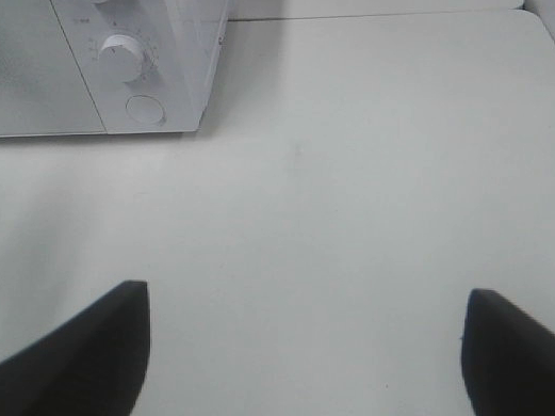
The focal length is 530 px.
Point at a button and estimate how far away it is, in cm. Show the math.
Pixel: (145, 109)
Opposite edges: (127, 110), (163, 110)
Apparent size = 163 - 127 = 36 px
Actual size ~ 3.4 cm
Depth = focal length * actual size / apparent size = 530 * 3.4 / 36 = 50.1 cm
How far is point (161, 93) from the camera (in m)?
0.495
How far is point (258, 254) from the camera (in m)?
0.436
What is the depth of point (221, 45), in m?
0.632
